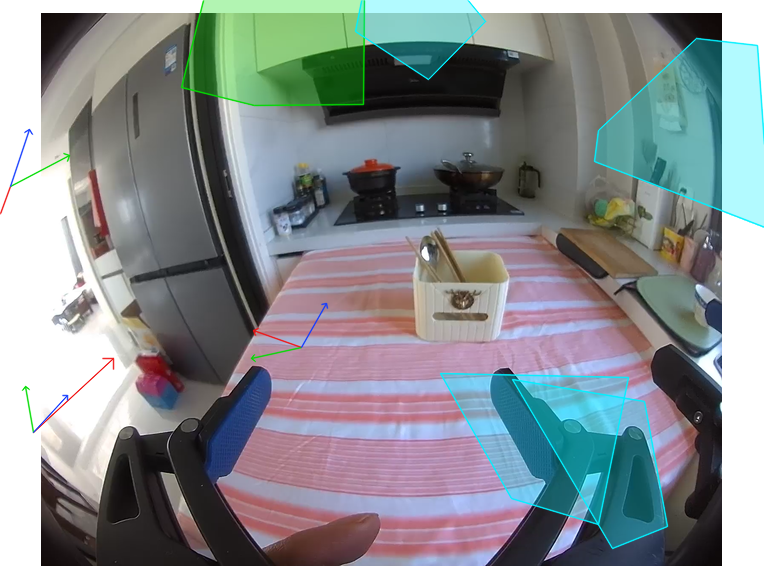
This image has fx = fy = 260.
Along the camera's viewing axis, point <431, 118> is 1119mm out.
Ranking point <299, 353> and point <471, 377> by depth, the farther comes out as point <299, 353>.
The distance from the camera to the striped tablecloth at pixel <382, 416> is 351mm.
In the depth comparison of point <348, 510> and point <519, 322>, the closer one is point <348, 510>.
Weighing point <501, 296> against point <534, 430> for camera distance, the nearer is point <534, 430>.
